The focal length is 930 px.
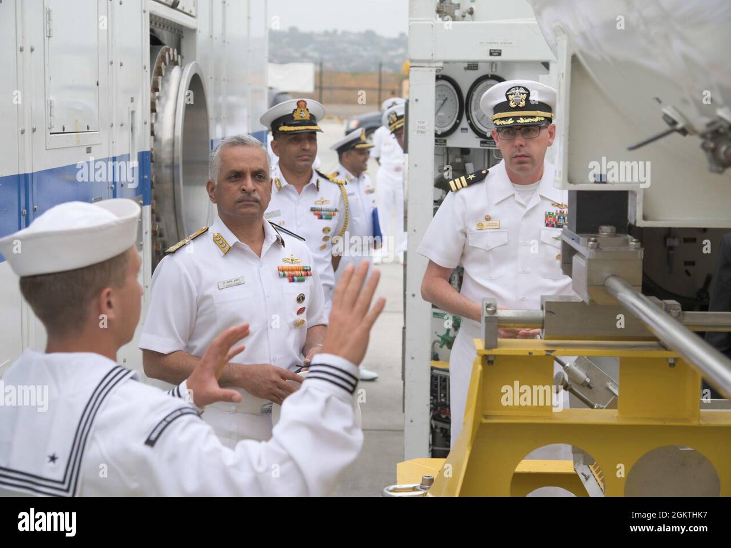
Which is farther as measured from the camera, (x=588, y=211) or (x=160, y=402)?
(x=588, y=211)

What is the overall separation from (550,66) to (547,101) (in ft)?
2.50

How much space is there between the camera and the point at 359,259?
5.96 meters

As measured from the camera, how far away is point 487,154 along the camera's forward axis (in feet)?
15.9

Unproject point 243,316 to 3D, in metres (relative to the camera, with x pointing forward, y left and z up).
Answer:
(2.67, 0.35, -0.12)

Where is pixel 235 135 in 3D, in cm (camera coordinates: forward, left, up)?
(290, 41, 43)

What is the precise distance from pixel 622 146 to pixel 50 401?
3.79 feet

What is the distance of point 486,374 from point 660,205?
1.59ft

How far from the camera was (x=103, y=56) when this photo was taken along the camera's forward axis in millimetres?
3524

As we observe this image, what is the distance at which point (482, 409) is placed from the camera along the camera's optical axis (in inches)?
75.2

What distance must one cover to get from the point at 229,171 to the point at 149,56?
69.5 inches

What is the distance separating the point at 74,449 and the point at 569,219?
45.7 inches

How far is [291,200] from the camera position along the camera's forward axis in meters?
5.06

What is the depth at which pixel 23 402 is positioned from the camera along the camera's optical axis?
1.49 metres

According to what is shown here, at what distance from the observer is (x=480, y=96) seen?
4619 mm

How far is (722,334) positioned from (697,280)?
0.46m

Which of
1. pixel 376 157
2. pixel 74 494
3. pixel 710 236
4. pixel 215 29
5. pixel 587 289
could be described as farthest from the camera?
pixel 376 157

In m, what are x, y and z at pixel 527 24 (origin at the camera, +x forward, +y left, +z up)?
(3.94, -0.69, 1.06)

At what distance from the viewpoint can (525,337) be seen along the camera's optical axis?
3224 mm

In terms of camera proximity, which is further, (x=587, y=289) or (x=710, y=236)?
(x=710, y=236)

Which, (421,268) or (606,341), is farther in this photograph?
(421,268)

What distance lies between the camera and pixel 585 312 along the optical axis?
77.0 inches

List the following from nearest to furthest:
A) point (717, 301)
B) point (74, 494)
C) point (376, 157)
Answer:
point (74, 494), point (717, 301), point (376, 157)
